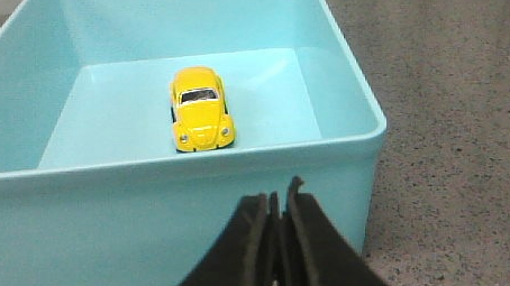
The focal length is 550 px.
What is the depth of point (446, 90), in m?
0.491
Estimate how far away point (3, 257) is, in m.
0.286
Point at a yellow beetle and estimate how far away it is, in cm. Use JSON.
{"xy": [202, 127], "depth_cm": 41.7}
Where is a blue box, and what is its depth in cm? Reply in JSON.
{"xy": [57, 194], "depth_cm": 26.3}
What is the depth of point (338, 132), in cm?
37.1
